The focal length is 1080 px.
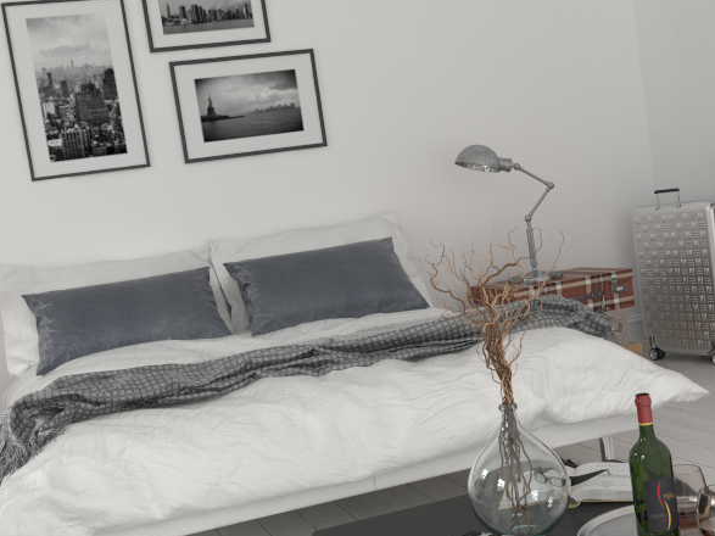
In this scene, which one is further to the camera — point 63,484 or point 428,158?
point 428,158

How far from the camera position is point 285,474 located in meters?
2.99

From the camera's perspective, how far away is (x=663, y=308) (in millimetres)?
5600

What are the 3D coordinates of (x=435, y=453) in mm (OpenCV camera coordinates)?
(228, 542, 3125)

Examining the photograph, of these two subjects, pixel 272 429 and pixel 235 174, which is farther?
pixel 235 174

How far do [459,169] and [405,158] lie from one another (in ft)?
1.02

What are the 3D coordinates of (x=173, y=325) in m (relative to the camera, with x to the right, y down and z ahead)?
(-0.77, 0.25, 4.57)

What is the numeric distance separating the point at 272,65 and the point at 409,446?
2800mm

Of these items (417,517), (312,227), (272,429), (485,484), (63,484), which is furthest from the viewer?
(312,227)

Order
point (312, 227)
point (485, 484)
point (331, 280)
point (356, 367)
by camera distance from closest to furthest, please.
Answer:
point (485, 484) < point (356, 367) < point (331, 280) < point (312, 227)

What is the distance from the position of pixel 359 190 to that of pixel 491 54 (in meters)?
1.04

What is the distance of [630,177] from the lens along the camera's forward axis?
602cm

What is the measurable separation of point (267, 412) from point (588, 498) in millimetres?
1076

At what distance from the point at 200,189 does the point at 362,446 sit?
2.50 meters

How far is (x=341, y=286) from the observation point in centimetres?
481

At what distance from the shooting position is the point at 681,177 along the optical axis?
581 centimetres

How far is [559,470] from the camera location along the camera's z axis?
2165mm

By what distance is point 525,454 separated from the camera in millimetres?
2152

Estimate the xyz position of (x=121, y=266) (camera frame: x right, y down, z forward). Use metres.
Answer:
(-1.07, -0.01, 4.92)

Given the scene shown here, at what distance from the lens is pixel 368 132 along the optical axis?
555 cm

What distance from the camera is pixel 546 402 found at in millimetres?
3220

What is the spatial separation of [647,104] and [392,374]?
3.35m

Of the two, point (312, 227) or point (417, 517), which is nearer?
point (417, 517)
